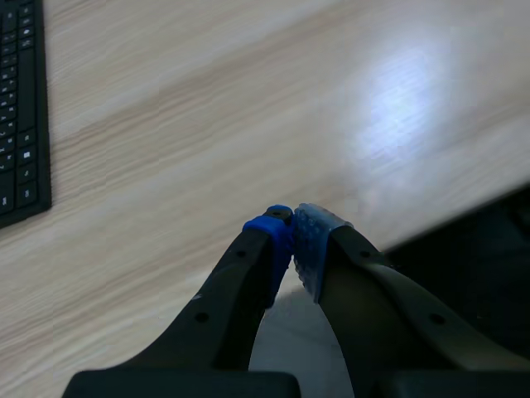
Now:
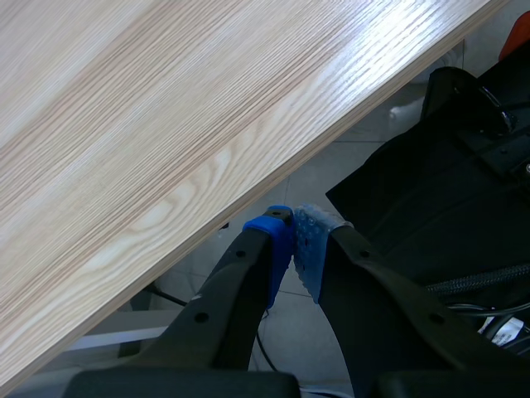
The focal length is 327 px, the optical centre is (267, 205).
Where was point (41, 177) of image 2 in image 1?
[138, 168]
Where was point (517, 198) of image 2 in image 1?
out of view
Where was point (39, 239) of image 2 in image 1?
[128, 235]
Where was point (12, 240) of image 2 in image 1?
[92, 229]
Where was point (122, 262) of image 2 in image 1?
hidden
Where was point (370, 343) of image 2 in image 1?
on the gripper
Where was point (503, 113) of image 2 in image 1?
out of view
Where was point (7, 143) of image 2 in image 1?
[95, 123]
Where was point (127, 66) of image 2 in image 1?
[257, 78]
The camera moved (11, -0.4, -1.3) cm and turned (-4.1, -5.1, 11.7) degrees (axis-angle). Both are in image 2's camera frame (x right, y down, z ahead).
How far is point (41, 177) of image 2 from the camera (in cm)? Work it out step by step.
In image 1: (138, 168)
Lens distortion: small
Without the rotation = (138, 168) rotated by (4.1, 5.1, -11.7) degrees = (163, 169)
Disparity in x = 163 - 41 = 122 px
Pixels from centre = 163 - 267 = -104 px
Depth = (focal length * move right - pixels from centre * move ahead) / disparity = (327 * 11 - (-104) * (-1.3)) / 122 = (3597 - 135.2) / 122 = 3461.8 / 122 = 28.4 cm
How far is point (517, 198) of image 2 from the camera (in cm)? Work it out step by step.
In image 1: out of view, so can't triangulate
Depth by eye ~ 33.6 cm
